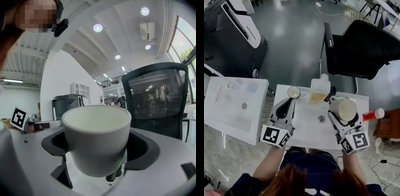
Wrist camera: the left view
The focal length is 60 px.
Q: Distance from camera to point (111, 86) minus distance to point (97, 45): what is it?
A: approximately 2.12m
Q: Along the viewing direction, how far away is point (83, 94)?
A: approximately 2.81m
Q: Answer this for the image: point (92, 60) closer to the camera than point (48, 107)?
A: no
